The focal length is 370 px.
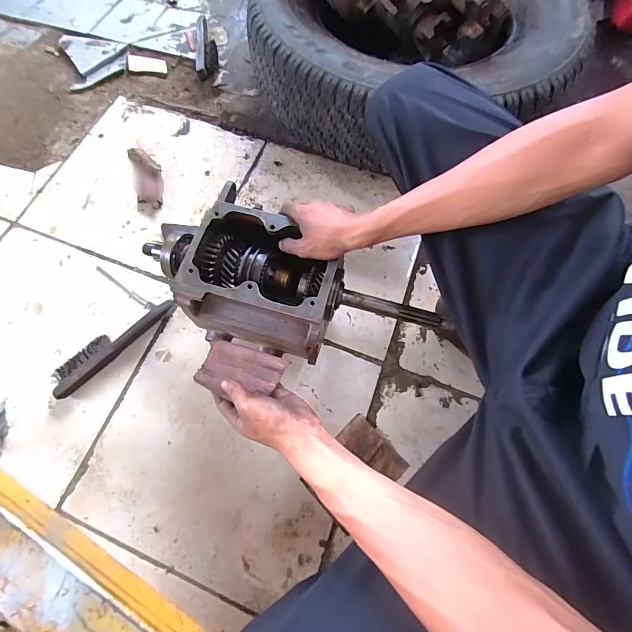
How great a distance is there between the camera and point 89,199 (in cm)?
74.5

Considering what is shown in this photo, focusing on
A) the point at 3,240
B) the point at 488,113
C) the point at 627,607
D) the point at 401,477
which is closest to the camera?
the point at 627,607

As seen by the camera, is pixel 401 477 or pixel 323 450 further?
pixel 401 477

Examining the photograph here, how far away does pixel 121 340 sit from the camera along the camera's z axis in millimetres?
643

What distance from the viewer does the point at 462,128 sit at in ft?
1.345

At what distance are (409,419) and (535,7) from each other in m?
0.864

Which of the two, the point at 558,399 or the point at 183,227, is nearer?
the point at 558,399

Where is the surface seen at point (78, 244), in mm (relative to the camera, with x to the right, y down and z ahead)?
(-485, -148, 725)

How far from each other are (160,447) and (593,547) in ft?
1.832

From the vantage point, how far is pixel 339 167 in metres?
0.803

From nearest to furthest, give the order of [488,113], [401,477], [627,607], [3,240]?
[627,607] → [488,113] → [401,477] → [3,240]

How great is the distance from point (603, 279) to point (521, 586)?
28.4 centimetres

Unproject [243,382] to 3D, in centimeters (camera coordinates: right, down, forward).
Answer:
(-9.1, 8.0, 46.6)

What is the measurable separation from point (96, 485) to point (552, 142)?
29.31 inches

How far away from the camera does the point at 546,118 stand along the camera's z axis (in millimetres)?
335

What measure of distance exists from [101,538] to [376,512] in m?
0.476

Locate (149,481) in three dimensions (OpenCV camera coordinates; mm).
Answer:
(-264, 258, 599)

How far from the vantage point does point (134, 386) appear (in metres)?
0.644

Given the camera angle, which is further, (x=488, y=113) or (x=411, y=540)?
(x=488, y=113)

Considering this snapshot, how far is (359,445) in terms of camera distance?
2.071 feet

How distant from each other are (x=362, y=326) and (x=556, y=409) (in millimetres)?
378

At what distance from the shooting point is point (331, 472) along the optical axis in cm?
37.0

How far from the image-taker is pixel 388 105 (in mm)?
442
